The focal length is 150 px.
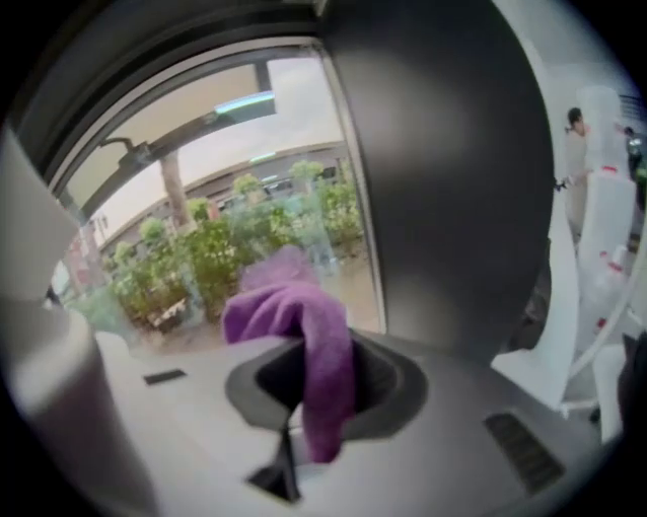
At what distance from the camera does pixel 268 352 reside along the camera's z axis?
2.63 inches

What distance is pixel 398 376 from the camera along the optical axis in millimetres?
48

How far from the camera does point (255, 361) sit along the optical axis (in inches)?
2.25

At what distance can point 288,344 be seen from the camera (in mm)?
78

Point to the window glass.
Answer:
(223, 243)

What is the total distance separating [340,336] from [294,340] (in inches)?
1.05

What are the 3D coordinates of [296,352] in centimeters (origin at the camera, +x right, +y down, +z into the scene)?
(-1.6, 5.4, 8.0)

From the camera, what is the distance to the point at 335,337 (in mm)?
83

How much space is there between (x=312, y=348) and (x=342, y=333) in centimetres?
1.9

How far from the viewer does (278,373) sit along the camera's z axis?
6.5 cm

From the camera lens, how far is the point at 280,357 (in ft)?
0.22

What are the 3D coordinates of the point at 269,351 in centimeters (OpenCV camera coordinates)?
(-2.7, 4.7, 6.8)

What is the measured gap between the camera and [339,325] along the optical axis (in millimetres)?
86
